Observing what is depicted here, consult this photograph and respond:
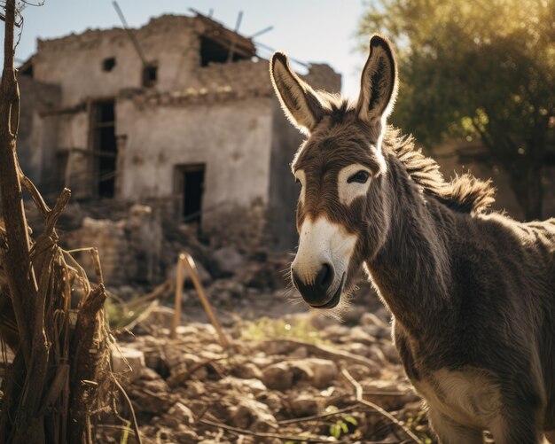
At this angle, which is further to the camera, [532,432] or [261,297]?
[261,297]

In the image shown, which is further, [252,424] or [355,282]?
[252,424]

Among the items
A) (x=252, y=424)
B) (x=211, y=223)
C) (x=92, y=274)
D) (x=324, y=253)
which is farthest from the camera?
(x=211, y=223)

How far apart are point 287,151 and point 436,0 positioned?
20.0 ft

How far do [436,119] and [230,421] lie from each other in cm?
1168

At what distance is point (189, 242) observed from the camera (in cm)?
1675

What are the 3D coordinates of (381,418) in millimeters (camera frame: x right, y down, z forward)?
(791, 1494, 4785)

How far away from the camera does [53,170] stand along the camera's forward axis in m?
23.8

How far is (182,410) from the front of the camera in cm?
486

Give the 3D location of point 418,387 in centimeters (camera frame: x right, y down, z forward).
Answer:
(70, 83, 314)

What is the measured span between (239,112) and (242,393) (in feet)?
43.1

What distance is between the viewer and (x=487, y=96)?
15023mm

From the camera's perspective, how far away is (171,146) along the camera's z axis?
62.6 ft

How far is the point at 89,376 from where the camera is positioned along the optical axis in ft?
10.7

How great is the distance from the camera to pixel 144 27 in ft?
76.7

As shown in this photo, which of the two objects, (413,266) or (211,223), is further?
(211,223)

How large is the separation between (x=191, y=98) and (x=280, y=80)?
15.6 meters

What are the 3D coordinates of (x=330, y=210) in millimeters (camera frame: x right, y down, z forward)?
(228, -50, 2725)

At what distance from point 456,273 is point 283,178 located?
1534cm

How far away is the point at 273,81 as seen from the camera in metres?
3.31

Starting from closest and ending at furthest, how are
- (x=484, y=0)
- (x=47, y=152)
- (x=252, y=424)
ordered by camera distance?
(x=252, y=424), (x=484, y=0), (x=47, y=152)

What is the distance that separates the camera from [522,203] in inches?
594

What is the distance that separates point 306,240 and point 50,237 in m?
1.26
